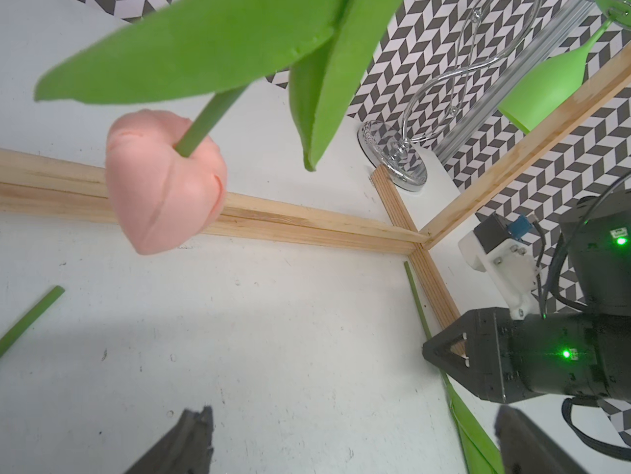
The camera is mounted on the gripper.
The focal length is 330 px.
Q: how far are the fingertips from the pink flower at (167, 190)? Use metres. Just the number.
0.082
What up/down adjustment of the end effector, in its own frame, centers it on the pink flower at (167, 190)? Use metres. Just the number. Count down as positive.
-0.052
